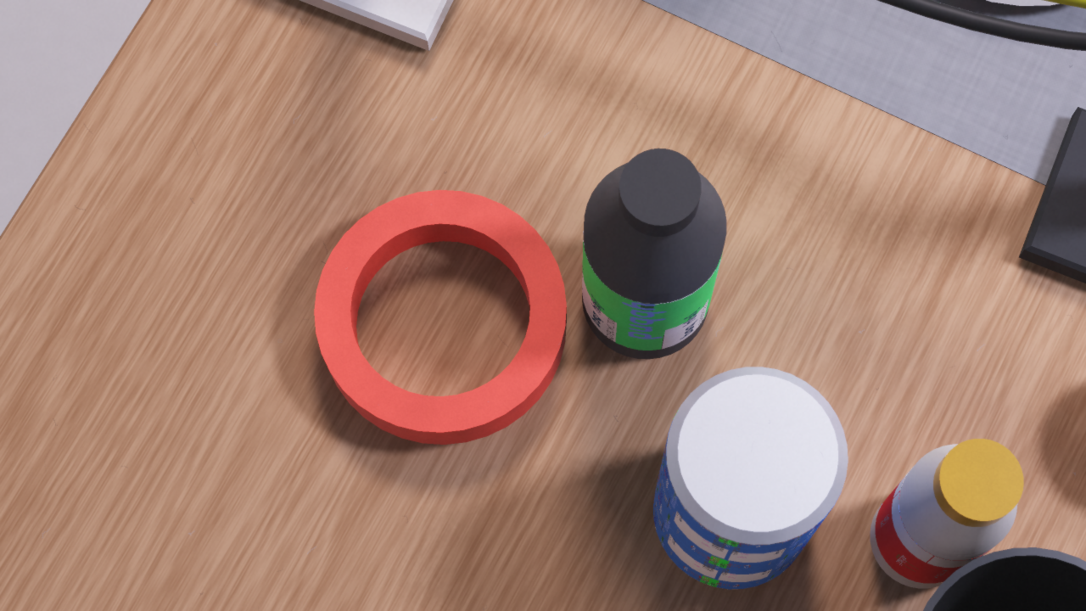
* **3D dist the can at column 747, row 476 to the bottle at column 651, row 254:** 3.6 inches
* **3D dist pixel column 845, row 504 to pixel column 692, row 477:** 5.6 inches
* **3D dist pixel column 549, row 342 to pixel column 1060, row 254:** 8.8 inches
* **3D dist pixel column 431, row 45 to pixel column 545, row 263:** 4.8 inches
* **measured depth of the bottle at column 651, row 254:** 28.8 inches
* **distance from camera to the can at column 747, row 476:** 27.7 inches
